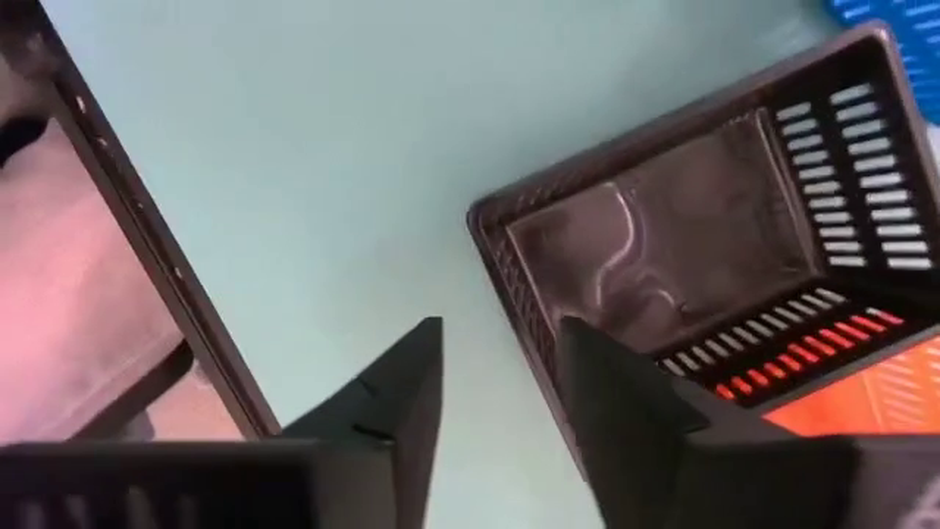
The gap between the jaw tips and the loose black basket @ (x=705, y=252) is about 14.2 centimeters.
